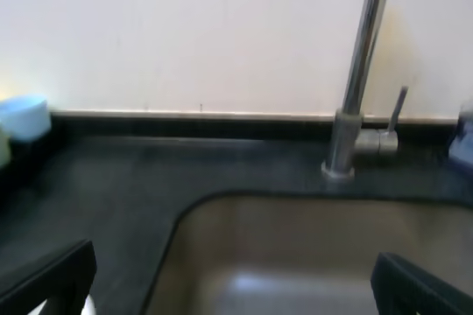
Prompt: How far in front of the end effector tip, along its axis, is the faucet? Measure in centimeters. Number only.
Response: 33.0

Prompt: Compared with the jaws, is the faucet on the left or the right?
Response: right

